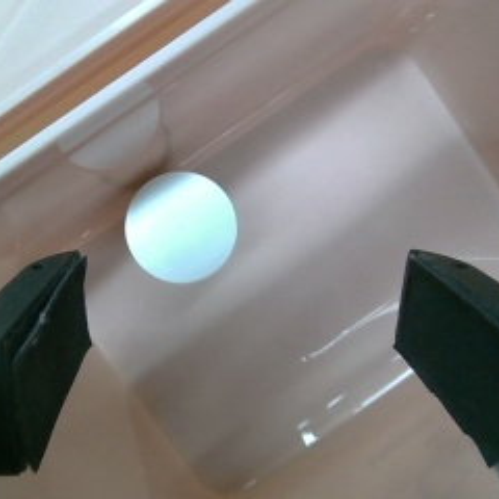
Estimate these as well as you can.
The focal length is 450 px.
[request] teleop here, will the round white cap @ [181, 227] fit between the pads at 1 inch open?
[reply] No.
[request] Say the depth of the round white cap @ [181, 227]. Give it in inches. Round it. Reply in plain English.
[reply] The round white cap @ [181, 227] has a depth from the camera of 6 inches.
